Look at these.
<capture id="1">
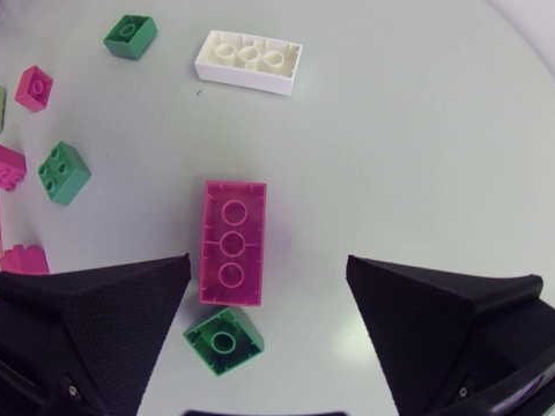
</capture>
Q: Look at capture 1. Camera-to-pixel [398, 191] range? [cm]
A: 16.1 cm
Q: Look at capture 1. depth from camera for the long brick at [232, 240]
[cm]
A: 13.1 cm
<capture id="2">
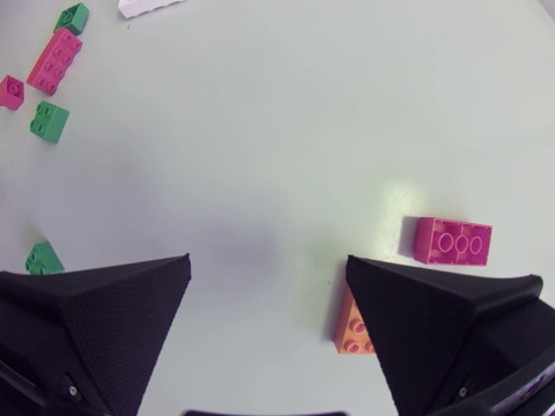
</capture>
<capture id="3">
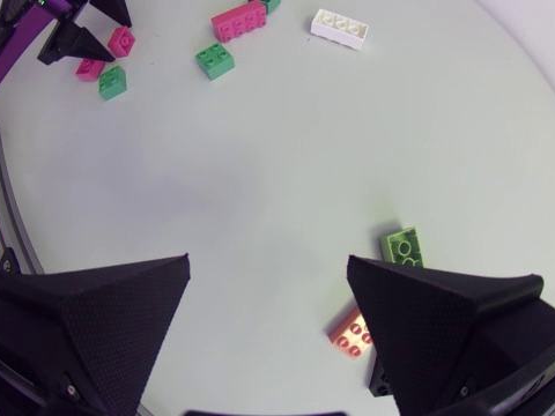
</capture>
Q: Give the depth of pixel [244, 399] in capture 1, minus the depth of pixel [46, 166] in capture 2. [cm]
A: -3.1 cm
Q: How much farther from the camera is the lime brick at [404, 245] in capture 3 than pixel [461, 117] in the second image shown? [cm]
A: 4.5 cm
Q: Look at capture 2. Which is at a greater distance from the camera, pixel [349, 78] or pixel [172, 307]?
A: pixel [349, 78]
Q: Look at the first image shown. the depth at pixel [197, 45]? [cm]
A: 16.6 cm
